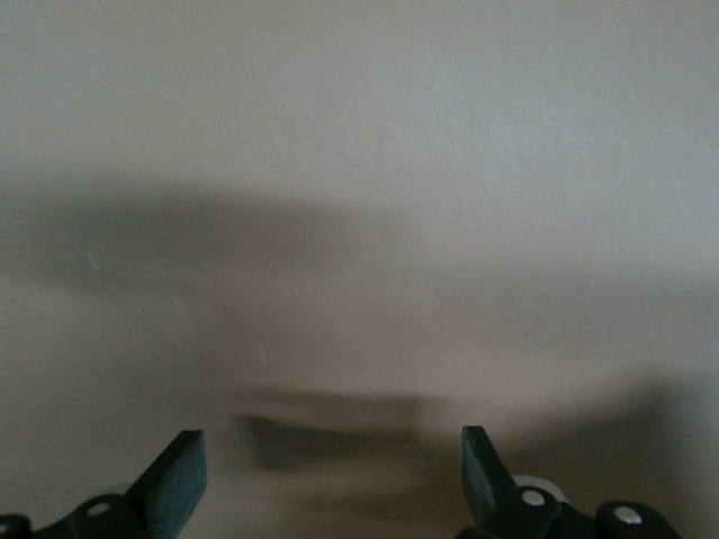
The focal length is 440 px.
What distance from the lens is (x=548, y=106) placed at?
147 mm

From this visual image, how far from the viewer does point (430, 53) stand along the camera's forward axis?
14.0cm

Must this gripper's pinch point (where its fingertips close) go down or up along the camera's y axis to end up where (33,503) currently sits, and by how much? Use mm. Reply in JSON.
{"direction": "down", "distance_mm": 24}

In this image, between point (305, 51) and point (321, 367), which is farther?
point (321, 367)

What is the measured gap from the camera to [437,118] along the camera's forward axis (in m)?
0.144

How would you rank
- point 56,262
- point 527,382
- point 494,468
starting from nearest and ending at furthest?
point 494,468, point 56,262, point 527,382

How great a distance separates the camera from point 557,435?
0.177 meters

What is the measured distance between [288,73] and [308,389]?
0.109m

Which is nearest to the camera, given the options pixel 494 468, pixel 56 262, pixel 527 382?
pixel 494 468

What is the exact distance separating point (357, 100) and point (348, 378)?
0.098 m

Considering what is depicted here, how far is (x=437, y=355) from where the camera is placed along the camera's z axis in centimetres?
16.4

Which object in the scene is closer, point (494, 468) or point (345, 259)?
point (494, 468)

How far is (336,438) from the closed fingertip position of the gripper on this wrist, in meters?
0.004

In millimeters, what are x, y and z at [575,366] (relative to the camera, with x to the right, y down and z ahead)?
(84, 36, 171)

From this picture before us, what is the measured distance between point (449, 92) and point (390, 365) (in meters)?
0.098

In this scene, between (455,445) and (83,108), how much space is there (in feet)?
0.578

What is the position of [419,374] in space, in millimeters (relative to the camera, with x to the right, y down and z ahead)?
(21, 38, 165)

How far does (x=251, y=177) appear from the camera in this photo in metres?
0.143

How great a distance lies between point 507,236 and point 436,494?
10.8cm

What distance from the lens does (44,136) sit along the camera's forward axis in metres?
0.134

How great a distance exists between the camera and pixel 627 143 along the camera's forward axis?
0.152 m

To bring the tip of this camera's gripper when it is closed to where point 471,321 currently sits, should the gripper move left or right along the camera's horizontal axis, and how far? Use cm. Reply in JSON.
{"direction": "right", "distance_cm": 5.1}

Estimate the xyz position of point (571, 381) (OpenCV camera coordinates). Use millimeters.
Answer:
(83, 42, 172)

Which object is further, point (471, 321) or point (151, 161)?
point (471, 321)

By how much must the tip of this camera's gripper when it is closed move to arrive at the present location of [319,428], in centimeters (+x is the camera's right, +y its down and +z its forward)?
(-0.6, -0.3, 0.2)

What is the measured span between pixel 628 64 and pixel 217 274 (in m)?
0.157

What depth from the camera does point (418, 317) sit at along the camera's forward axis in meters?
0.160
